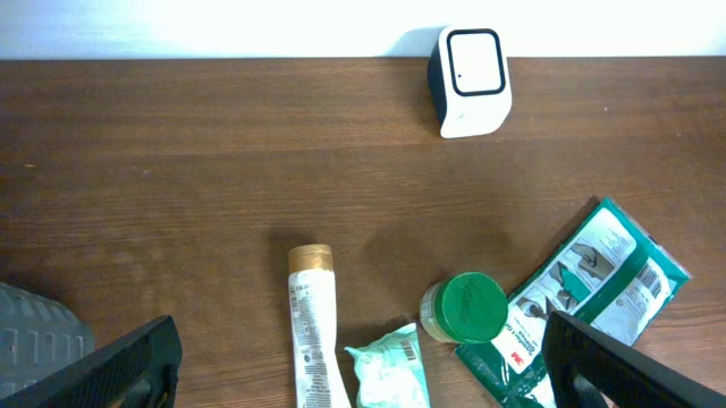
Depth reading at the spot at (x=348, y=177)? Use inches. Format: JSON
Answer:
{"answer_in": 18.6}
what depth is the spot at (x=64, y=81) at
Use inches. Format: JSON
Answer:
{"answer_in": 18.5}
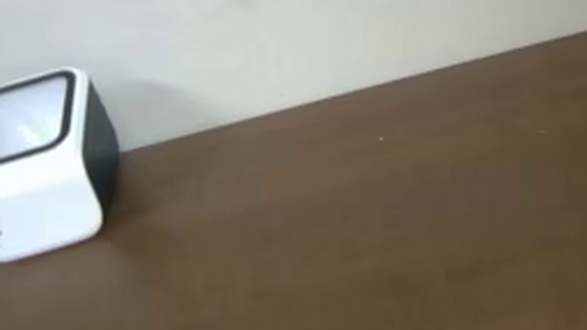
Depth reading at the spot at (x=306, y=127)? Use inches. Format: JSON
Answer:
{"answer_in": 23.9}
what depth is the spot at (x=553, y=60) at
Use inches. Format: JSON
Answer:
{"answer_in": 22.4}
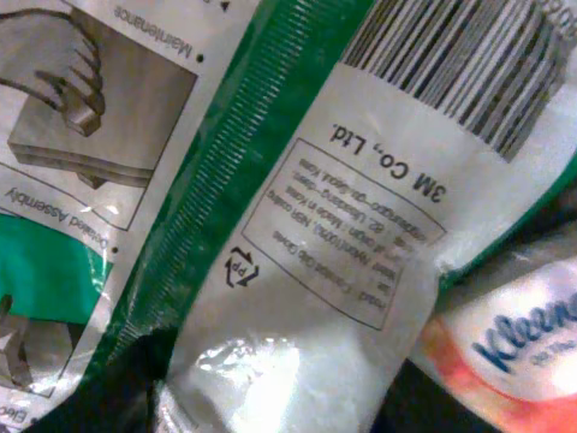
Depth reading at the spot at (x=346, y=249)? Use inches. Format: JSON
Answer:
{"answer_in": 3.1}
what depth is the spot at (x=275, y=61) at
Use inches. Format: JSON
Answer:
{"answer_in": 3.2}
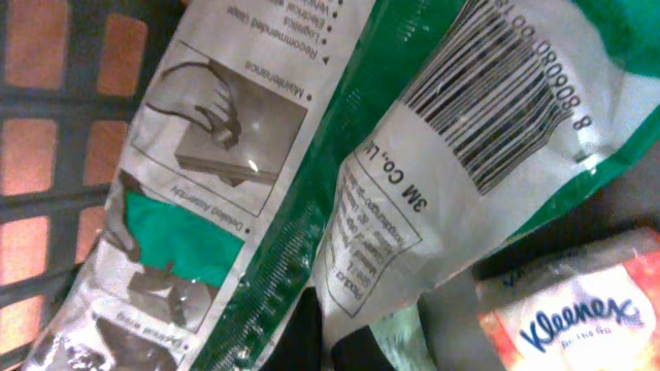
Depth reading at the spot at (x=177, y=189)? Use inches. Format: JSON
Answer:
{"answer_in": 4.7}
what depth is the spot at (x=526, y=307) at
Use inches. Format: JSON
Answer:
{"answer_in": 3.9}
